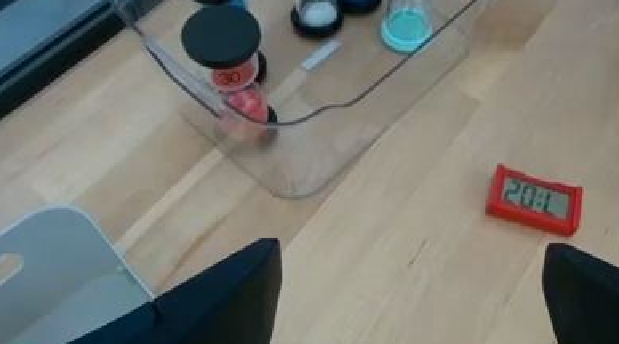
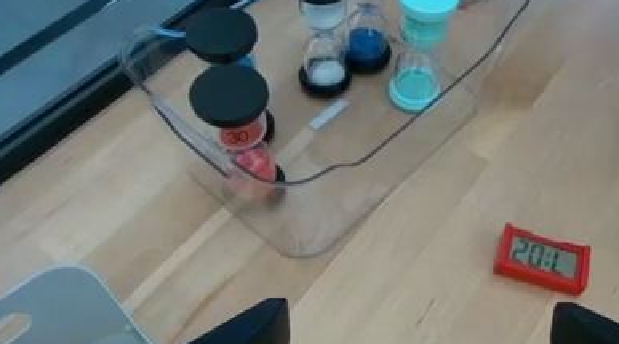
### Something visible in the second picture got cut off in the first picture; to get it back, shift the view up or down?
up

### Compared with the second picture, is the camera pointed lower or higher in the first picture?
lower

